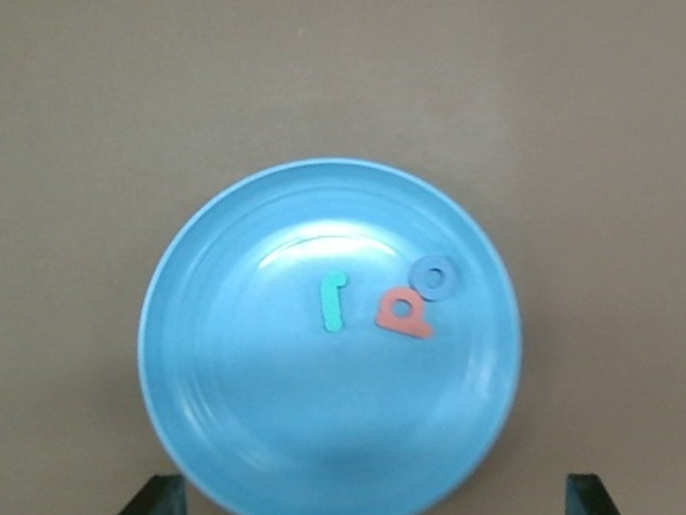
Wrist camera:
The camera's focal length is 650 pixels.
the blue plate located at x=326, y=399 ahead of fingertips along the gripper's pointing direction ... 18.8 centimeters
the blue plate sideways correction ... 4.1 centimeters left
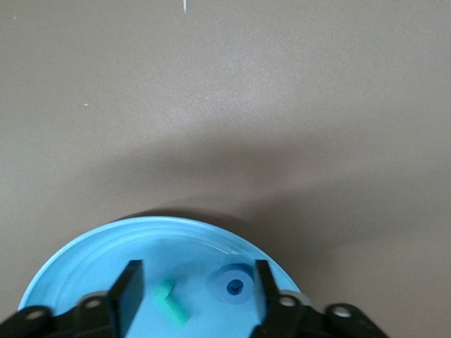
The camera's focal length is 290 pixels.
the blue plate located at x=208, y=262 ahead of fingertips along the gripper's pointing direction ... 2.3 centimeters
the blue plate sideways correction ... 0.5 centimeters right
